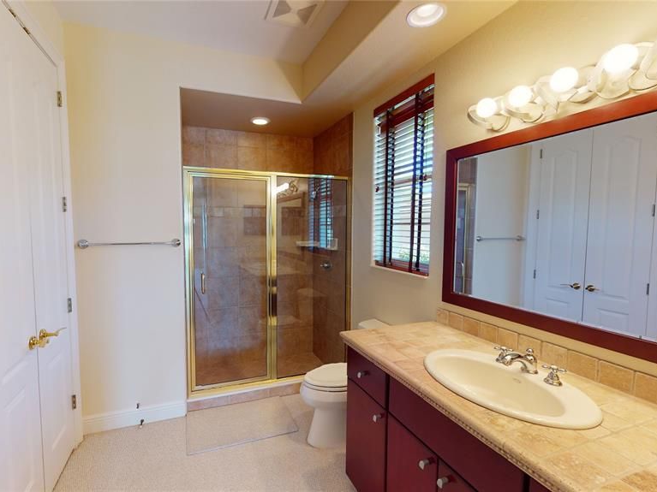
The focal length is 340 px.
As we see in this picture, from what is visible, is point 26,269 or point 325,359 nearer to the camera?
point 26,269

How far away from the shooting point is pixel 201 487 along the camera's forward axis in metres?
1.72

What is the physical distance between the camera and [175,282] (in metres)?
2.26

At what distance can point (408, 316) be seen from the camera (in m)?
2.26

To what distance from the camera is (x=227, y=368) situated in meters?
2.91

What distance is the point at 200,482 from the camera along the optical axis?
1749 mm

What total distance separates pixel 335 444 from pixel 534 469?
1502mm

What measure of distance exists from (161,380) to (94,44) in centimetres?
224

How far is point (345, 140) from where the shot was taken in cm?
297

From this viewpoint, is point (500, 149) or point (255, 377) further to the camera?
point (255, 377)

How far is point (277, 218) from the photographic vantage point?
288 cm

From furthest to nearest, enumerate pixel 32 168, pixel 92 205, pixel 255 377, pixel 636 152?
pixel 255 377 > pixel 92 205 > pixel 32 168 > pixel 636 152

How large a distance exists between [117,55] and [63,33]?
29cm

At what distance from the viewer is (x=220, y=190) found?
2.68 meters

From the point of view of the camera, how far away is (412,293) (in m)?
2.21

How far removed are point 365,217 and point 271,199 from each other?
0.80 metres

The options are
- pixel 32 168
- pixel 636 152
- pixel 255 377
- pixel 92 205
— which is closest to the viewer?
pixel 636 152

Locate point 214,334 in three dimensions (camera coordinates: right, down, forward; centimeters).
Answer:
(-105, 81, 299)

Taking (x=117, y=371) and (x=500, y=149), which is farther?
(x=117, y=371)

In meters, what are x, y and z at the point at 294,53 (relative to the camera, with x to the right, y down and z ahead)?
(-0.26, -1.38, 2.39)

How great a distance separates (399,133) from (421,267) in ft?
3.01

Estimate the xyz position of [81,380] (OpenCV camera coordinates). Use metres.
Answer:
(-1.60, 0.87, 2.03)

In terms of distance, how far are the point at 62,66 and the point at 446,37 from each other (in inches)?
84.1
